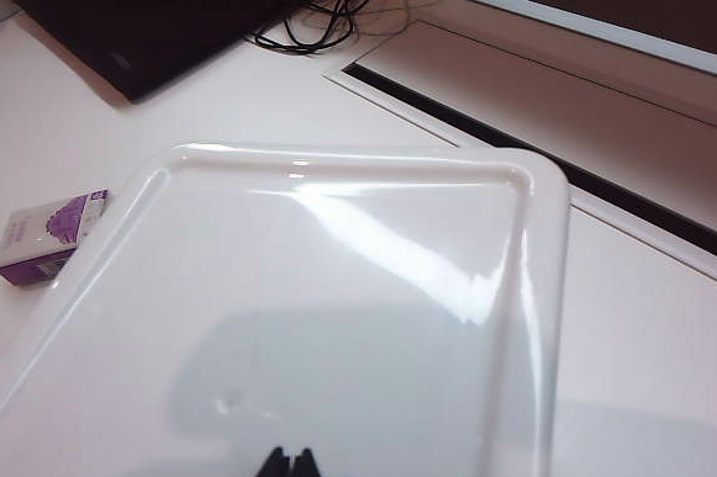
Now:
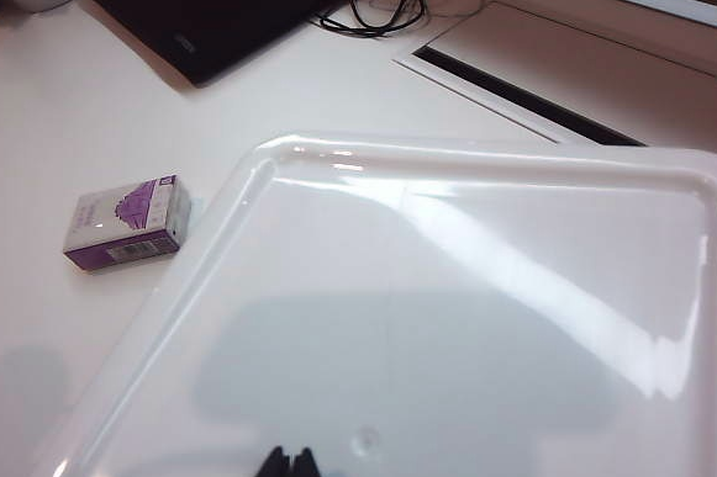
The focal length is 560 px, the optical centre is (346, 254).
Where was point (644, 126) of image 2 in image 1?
[550, 136]
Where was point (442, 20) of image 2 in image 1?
[370, 38]
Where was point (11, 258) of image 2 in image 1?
out of view
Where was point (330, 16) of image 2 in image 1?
[264, 34]
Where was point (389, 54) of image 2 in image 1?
[320, 71]
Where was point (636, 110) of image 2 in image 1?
[543, 122]
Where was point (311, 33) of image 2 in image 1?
[246, 51]
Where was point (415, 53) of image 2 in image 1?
[344, 70]
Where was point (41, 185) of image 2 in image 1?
out of view
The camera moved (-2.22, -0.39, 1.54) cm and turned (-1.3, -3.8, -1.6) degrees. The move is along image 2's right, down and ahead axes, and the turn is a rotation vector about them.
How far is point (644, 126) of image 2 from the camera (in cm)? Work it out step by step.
Same point in image 1: (550, 136)
Lens distortion: small
With the camera's turn undone = (550, 136) rotated by (1.3, 3.8, 1.6) degrees = (598, 126)
Parallax in x = 598 − 644 = -46 px
Pixels from centre = 598 − 346 = 252 px
Depth = (focal length × move right − pixels from centre × move ahead) / parallax = (560 × (-2.22) − 252 × 1.54) / (-46) = (-1243.2 − 388.08) / (-46) = -1631.28 / (-46) = 35.5 cm
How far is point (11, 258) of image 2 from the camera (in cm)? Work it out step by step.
Same point in image 1: out of view, so can't triangulate
Estimated depth ≈ 43.2 cm
